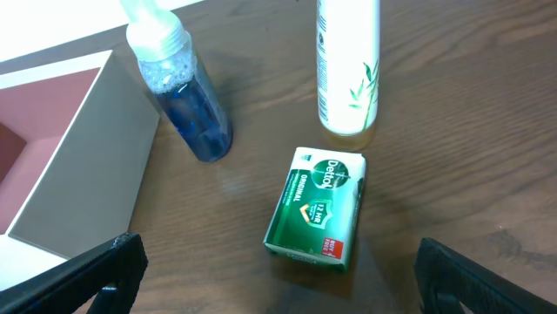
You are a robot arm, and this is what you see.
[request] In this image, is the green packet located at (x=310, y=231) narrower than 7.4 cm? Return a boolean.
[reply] true
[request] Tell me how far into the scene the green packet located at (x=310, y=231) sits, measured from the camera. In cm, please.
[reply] Close to 19.1 cm.
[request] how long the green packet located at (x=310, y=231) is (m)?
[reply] It measures roughly 0.086 m.
